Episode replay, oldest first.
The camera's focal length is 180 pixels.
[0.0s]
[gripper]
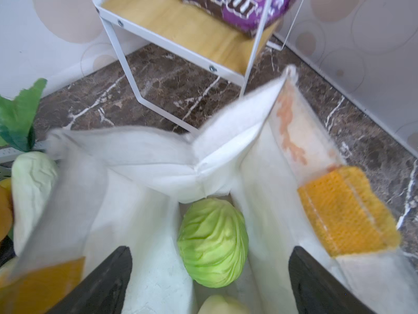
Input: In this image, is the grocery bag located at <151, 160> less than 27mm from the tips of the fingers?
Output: Nope
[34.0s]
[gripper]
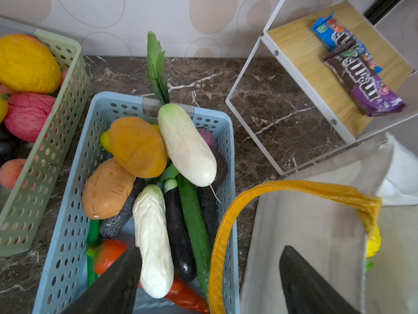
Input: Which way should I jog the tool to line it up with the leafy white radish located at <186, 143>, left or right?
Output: Left
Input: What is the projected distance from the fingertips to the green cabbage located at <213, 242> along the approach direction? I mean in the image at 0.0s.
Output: Around 67mm
